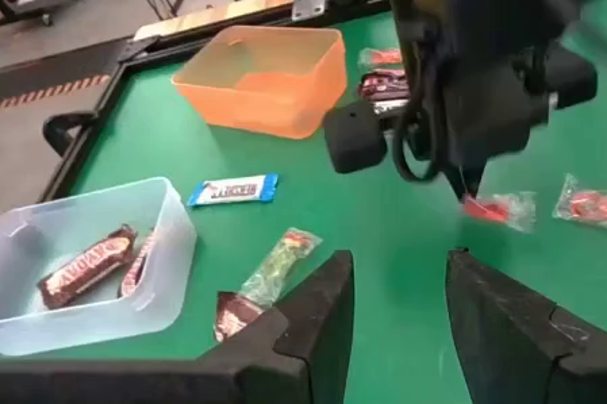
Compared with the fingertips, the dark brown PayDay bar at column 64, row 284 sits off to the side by 28.1 centimetres left.
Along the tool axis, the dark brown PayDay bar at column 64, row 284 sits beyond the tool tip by 24.6 centimetres.
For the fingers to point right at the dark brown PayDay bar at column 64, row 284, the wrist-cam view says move down.
